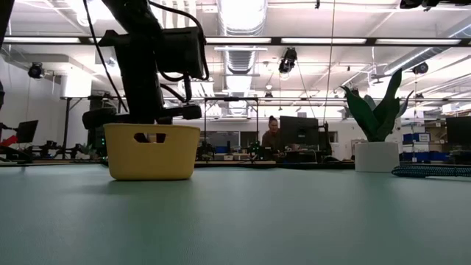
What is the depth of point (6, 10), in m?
0.404
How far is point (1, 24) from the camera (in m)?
0.399
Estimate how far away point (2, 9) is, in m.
0.397
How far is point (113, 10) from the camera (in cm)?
35.9
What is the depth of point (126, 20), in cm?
36.0
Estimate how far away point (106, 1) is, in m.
0.360
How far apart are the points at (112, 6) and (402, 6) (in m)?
0.474
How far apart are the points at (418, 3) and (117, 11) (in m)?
0.457
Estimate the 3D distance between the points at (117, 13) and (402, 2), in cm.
45.4
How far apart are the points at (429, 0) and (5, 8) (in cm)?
70.0
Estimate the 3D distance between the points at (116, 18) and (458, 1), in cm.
46.4
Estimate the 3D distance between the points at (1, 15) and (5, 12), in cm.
0.9
